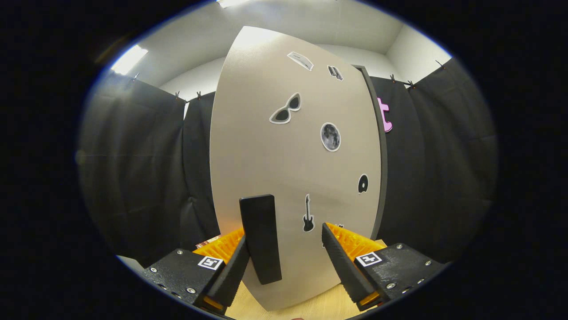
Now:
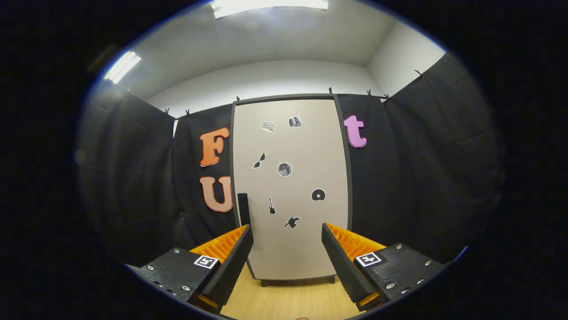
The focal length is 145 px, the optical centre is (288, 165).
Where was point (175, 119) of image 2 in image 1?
[186, 101]
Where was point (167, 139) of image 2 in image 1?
[177, 122]
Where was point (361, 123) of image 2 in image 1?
[386, 107]
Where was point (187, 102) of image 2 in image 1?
[199, 85]
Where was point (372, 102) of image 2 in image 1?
[396, 86]
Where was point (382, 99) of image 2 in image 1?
[406, 85]
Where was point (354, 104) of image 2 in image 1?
[379, 87]
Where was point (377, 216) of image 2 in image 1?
[400, 210]
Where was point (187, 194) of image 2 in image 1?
[195, 178]
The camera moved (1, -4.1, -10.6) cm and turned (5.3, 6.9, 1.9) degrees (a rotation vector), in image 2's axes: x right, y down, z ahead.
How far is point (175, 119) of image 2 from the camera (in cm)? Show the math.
In image 1: (186, 101)
Lens distortion: too large to triangulate
Depth by eye ≈ 105.3 cm
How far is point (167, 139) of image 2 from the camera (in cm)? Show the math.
In image 1: (177, 122)
Lens distortion: too large to triangulate
Depth by eye ≈ 93.1 cm
